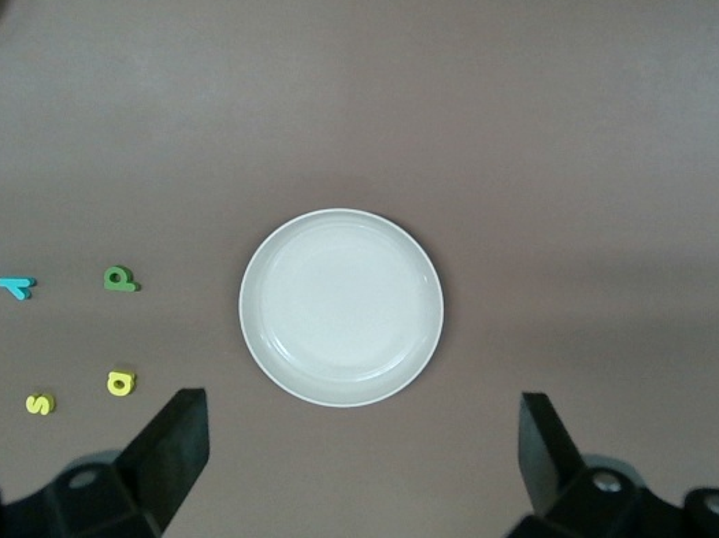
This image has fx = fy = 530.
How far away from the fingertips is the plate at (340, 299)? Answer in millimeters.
about 373 mm
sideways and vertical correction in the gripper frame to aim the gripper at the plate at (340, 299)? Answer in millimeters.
left: 49 mm, down: 70 mm
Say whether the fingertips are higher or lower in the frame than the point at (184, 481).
higher
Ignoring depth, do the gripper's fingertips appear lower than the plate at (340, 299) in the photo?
yes
